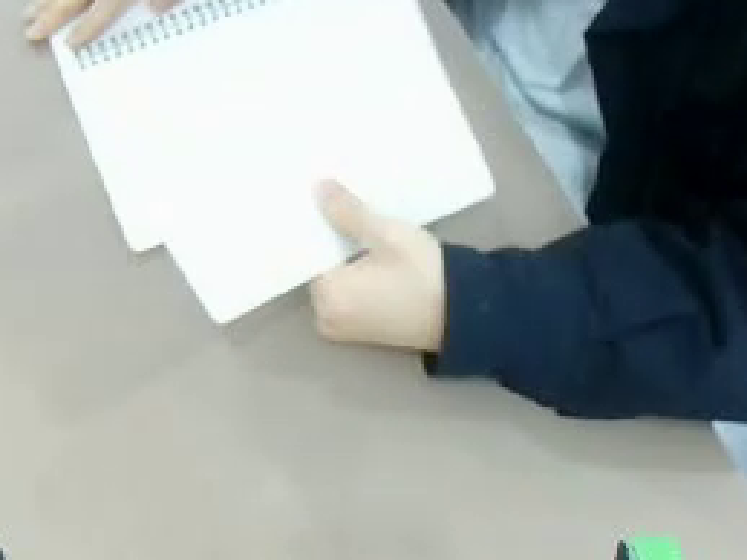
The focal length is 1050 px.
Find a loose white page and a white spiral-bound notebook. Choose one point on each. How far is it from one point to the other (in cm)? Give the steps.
Loose white page: at (304, 165), depth ≈ 63.9 cm
White spiral-bound notebook: at (206, 67), depth ≈ 65.2 cm
Difference in the image plane ≈ 9.4 cm
Depth difference = 65.2 - 63.9 = 1.3 cm
Total distance = √(difference in the image plane² + depth difference²) = √(9.4² + 1.3²) = 9.5 cm
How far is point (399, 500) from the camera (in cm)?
58.6
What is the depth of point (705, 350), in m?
0.556
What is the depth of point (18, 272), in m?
0.605
